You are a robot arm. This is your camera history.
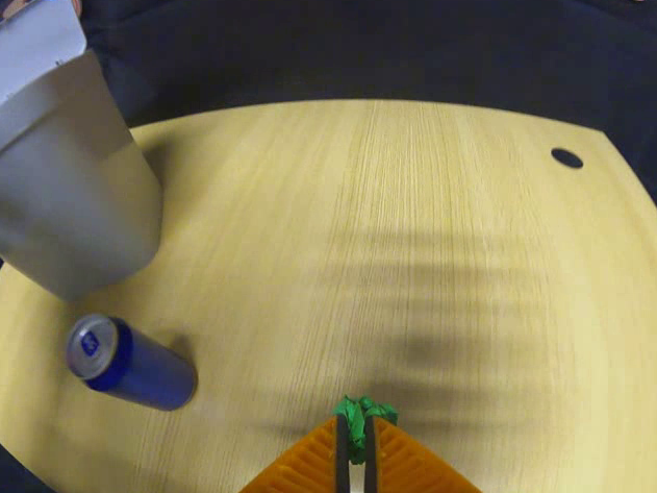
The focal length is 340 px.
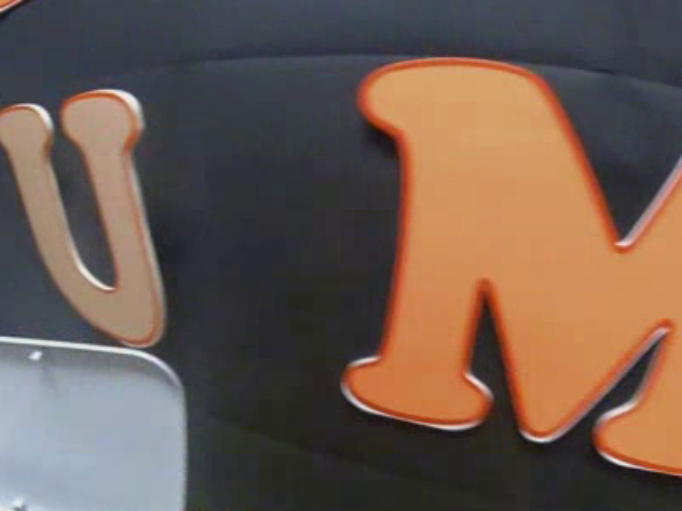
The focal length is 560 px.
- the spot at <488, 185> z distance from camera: 36.9 centimetres
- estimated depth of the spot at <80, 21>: 47.2 centimetres
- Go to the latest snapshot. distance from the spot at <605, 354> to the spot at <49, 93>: 58.1 centimetres
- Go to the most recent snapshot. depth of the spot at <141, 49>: 45.5 centimetres
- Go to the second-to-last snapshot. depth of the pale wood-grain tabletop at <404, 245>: 27.2 centimetres
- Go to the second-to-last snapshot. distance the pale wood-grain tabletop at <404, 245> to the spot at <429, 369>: 11.6 centimetres
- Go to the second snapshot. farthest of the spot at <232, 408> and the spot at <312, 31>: the spot at <232, 408>
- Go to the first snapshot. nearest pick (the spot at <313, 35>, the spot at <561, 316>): the spot at <561, 316>
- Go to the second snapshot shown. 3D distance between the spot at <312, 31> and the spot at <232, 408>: 38.2 centimetres
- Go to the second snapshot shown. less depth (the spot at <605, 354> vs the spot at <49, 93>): the spot at <605, 354>
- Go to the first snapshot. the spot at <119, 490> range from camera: 15.9 centimetres
